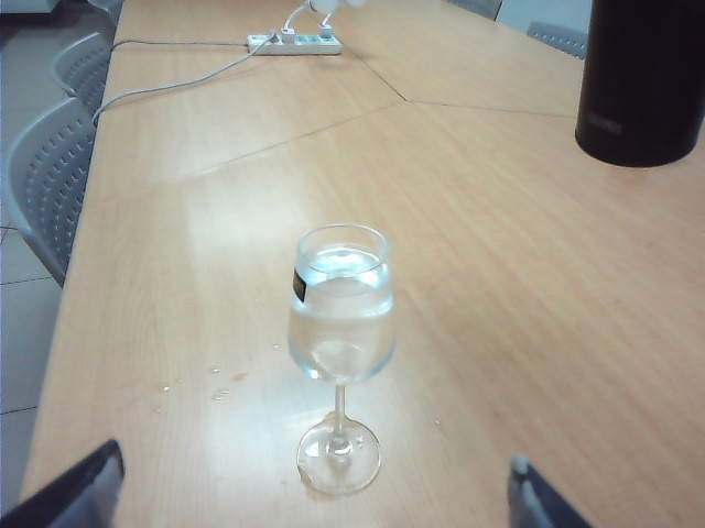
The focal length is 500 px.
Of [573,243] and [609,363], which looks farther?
[573,243]

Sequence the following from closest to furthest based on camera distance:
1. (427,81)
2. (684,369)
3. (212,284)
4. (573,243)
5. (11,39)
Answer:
1. (684,369)
2. (212,284)
3. (573,243)
4. (427,81)
5. (11,39)

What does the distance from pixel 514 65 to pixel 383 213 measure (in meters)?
0.98

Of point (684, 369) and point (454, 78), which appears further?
point (454, 78)

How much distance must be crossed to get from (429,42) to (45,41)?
3.87m

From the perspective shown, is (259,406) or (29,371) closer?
(259,406)

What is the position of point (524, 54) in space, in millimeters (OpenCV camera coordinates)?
(524, -679, 1616)

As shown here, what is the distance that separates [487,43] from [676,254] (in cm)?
123.5

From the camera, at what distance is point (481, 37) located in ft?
5.84

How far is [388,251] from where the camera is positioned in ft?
2.19

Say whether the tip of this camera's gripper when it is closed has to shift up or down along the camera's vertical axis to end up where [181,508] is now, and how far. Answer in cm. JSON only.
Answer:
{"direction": "down", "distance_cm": 15.5}

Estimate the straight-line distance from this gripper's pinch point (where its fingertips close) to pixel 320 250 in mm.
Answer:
232

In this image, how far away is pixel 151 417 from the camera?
46.6 cm

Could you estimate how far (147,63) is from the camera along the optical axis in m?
1.35

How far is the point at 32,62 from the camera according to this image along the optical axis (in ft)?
12.01

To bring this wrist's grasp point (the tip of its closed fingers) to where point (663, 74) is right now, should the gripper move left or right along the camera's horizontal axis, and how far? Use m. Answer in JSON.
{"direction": "right", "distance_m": 0.155}

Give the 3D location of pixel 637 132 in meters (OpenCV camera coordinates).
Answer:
(0.145, -0.070, 0.264)

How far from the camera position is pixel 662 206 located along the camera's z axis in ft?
2.73

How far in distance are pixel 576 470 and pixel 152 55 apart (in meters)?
1.46

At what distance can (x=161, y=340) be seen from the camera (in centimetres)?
54.4

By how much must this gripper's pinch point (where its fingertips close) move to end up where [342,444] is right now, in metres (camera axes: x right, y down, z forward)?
(-0.008, 0.121, 0.346)

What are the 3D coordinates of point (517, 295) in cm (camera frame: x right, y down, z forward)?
(19.6, 3.8, 63.0)

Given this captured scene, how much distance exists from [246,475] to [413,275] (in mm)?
330

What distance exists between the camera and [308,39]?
1.50m

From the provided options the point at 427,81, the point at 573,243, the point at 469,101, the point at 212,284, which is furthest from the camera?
the point at 427,81

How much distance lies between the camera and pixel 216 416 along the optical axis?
0.47m

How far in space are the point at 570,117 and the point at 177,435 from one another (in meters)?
1.08
